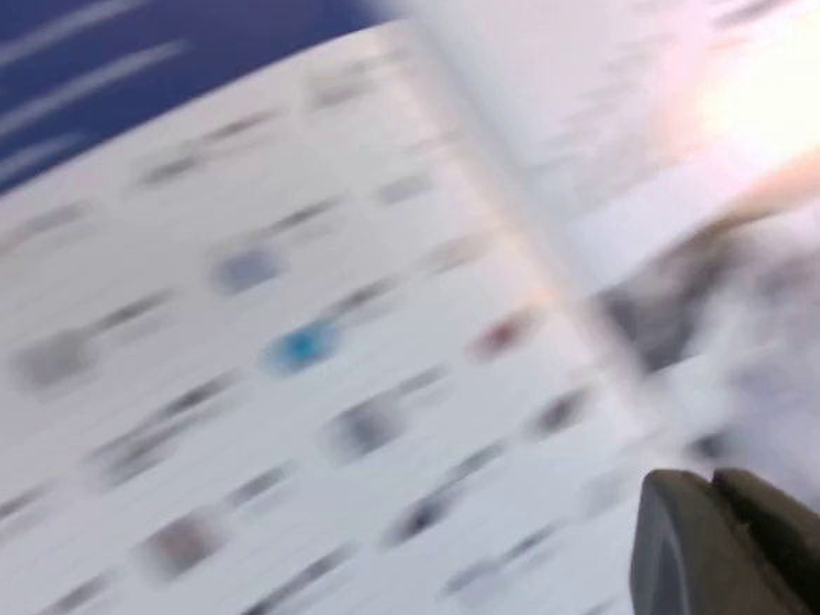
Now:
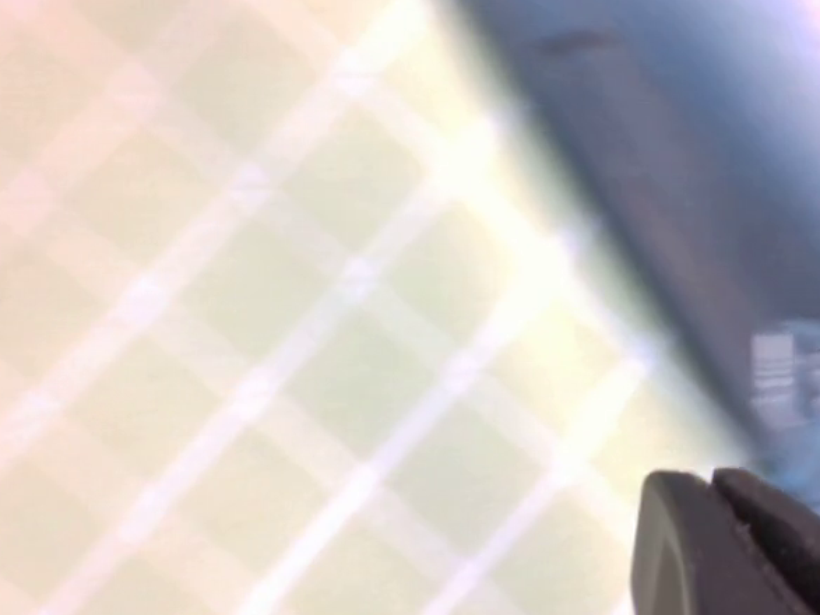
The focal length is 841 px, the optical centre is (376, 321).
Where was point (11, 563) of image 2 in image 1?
out of view
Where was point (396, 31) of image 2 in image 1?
out of view
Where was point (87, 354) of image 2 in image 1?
out of view
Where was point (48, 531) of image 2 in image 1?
out of view
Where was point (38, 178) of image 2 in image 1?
out of view
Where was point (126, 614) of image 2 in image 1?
out of view
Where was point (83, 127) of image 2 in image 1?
out of view
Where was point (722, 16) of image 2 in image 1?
out of view
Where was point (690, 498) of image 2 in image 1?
on the gripper
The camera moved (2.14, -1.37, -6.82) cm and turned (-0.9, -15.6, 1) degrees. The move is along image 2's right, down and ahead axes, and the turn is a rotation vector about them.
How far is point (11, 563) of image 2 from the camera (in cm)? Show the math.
Match in image 1: out of view, so can't triangulate
Depth by eye: about 26.5 cm
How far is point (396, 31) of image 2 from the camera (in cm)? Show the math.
Match in image 1: out of view, so can't triangulate
Depth by eye: about 30.9 cm
